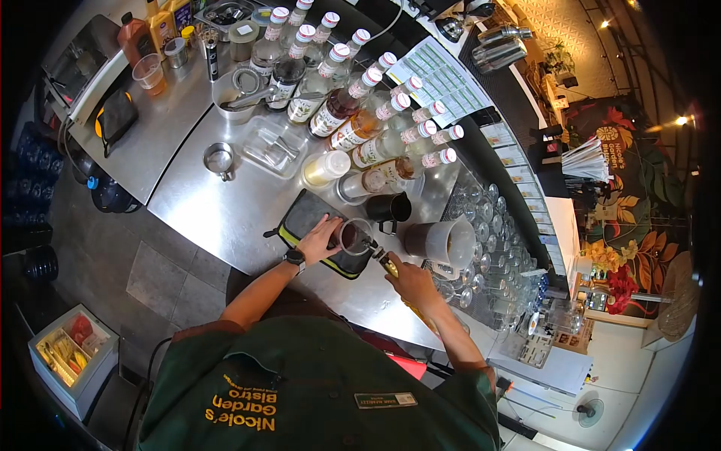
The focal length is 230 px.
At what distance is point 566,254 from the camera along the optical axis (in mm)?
939

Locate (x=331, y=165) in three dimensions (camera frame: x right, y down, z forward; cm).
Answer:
(-5.4, -13.2, 48.7)

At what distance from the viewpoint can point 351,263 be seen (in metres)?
0.68

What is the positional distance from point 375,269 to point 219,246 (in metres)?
0.46

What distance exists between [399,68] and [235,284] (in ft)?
2.44

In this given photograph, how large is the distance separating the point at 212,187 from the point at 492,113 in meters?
0.75

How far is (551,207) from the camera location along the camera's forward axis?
102.9cm

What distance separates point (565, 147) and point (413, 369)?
1054 millimetres

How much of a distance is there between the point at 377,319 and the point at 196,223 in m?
0.62

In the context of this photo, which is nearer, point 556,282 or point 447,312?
point 447,312

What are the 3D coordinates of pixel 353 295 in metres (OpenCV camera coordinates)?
(-0.006, 0.215, 0.692)

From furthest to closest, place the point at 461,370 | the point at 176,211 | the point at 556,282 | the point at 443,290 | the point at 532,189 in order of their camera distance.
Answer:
the point at 556,282 → the point at 443,290 → the point at 532,189 → the point at 176,211 → the point at 461,370

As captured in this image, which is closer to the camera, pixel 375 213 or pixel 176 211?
pixel 176 211

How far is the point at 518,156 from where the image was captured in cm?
53.7

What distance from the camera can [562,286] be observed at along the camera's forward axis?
1005mm

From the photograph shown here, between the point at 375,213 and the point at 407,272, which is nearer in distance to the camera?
the point at 407,272

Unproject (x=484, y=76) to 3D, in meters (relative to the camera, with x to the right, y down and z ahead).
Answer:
(0.333, -0.387, 0.433)

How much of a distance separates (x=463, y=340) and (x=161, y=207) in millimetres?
770

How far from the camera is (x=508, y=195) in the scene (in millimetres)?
1140

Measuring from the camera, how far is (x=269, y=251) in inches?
22.44

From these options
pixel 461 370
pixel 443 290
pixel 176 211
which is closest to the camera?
pixel 461 370

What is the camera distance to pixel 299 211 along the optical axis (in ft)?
1.98

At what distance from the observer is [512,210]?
1193 mm
